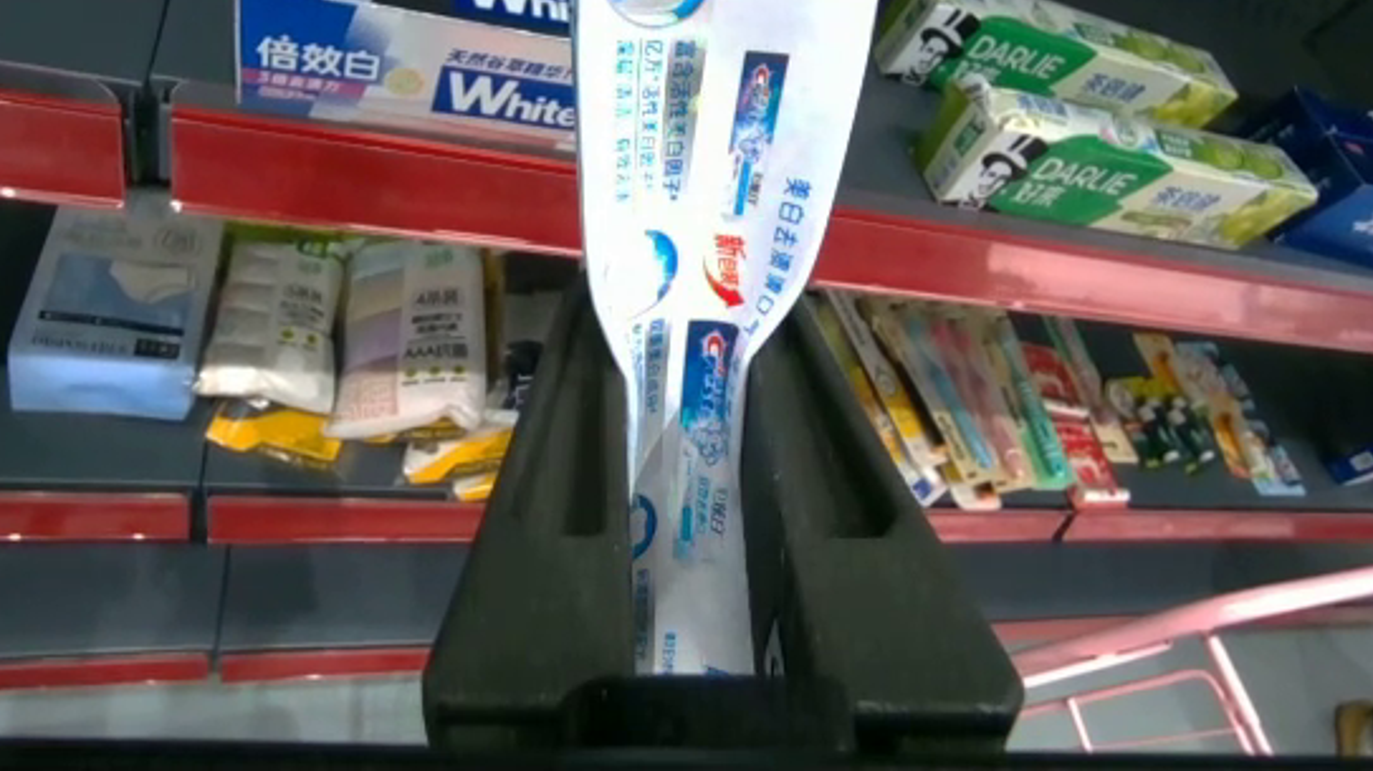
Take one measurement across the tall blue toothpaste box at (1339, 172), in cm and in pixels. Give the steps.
Actual size ≈ 9.5 cm
Opposite edges: (1319, 251), (1357, 109)
Size in the image = √((1357 − 1319)² + (251 − 109)²) = 147 px
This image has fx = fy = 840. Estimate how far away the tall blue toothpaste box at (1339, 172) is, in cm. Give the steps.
Depth = focal length × actual size / size in the image = 840 × 9.5 / 147 = 54.3 cm
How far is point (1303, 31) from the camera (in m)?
0.727
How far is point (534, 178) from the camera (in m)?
0.335
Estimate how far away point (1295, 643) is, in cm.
160.8
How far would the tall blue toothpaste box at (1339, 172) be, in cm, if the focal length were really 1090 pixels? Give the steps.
Depth = focal length × actual size / size in the image = 1090 × 9.5 / 147 = 70.4 cm
